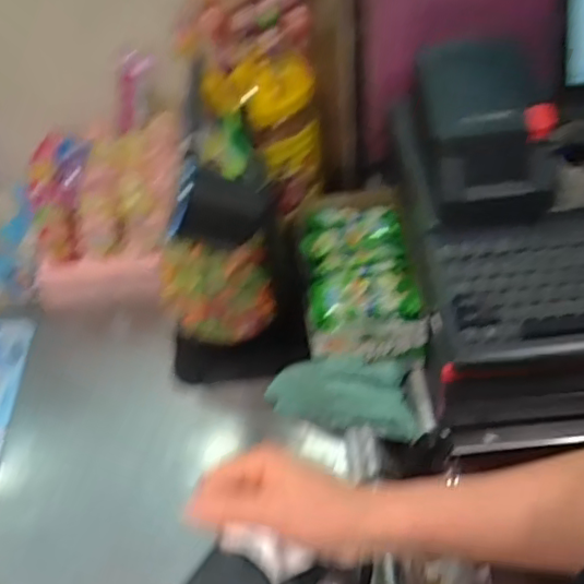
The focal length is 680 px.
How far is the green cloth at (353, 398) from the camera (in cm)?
73.7
